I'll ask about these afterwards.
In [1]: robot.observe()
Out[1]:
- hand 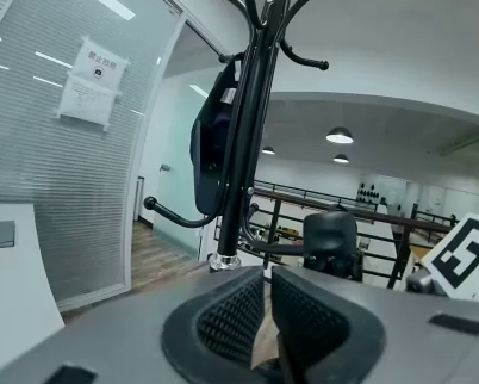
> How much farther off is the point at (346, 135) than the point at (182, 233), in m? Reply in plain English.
Around 0.48 meters deeper.
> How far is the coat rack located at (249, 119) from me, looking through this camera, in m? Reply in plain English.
Approximately 0.25 meters.
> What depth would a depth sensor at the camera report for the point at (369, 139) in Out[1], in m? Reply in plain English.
Somewhere near 2.88 meters.
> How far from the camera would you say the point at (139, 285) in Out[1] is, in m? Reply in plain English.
About 1.41 meters.
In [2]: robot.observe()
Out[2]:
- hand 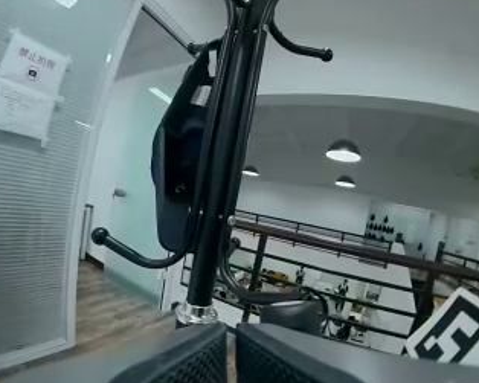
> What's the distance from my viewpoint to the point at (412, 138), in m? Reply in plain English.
That's 2.92 meters.
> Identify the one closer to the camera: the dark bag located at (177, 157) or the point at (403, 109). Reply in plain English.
The dark bag located at (177, 157) is nearer.
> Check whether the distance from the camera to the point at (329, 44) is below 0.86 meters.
no
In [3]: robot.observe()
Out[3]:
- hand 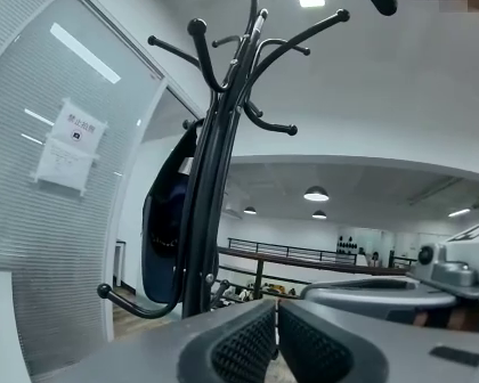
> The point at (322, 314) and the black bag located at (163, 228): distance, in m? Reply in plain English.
Best guess: 0.24 meters.
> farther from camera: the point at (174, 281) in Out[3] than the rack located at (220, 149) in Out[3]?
no
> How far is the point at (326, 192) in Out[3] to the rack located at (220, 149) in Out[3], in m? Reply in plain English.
The distance is about 3.55 meters.
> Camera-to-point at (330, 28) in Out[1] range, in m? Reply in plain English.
Roughly 1.39 meters.
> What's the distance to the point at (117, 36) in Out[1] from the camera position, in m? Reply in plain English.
That's 0.80 meters.
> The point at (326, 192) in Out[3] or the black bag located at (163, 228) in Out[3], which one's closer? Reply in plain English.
I'd say the black bag located at (163, 228) in Out[3].
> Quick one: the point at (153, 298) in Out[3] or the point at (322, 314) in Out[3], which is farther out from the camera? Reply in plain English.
The point at (153, 298) in Out[3] is the more distant one.
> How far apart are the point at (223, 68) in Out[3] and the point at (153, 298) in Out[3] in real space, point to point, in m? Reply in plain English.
Around 2.57 meters.
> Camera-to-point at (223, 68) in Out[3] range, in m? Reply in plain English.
2.07 meters or so.
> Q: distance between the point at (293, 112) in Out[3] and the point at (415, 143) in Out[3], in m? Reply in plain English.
About 1.47 meters.
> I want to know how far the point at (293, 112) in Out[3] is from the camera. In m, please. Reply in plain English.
Estimated at 1.98 meters.
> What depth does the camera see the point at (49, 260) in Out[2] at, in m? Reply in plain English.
I'd say 0.99 meters.
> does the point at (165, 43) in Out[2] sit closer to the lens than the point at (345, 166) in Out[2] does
yes
